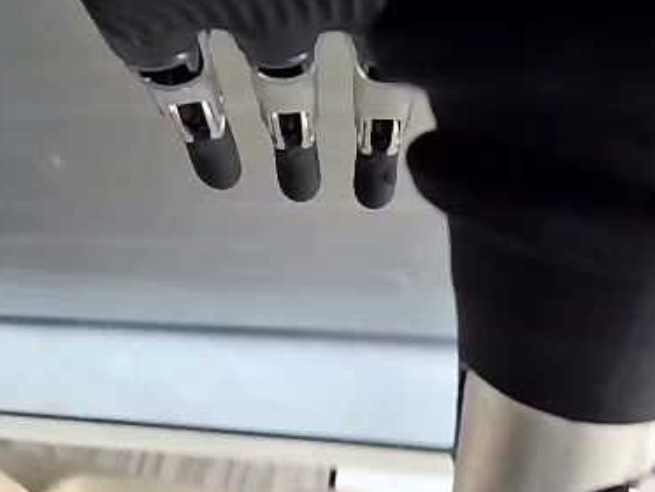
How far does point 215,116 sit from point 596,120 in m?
0.116

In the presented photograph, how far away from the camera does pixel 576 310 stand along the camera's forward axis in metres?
0.058

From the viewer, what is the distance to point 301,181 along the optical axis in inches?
6.92

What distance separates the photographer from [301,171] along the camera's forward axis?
0.172 meters

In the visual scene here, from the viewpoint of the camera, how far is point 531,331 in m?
0.062

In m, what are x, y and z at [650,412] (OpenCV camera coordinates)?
(0.040, 0.021, 0.062)

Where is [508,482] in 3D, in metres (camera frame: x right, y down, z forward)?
(0.027, 0.035, 0.073)

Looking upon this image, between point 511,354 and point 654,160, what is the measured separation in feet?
0.091

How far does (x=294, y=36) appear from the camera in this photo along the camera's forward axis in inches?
3.08

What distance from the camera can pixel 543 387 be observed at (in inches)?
2.52

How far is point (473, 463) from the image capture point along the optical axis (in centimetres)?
7.7

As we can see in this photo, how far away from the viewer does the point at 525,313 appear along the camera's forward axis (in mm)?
62

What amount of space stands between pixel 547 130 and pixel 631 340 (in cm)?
2.5

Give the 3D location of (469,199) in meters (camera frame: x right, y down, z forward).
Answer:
(0.016, -0.005, 0.060)

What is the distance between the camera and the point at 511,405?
68 millimetres
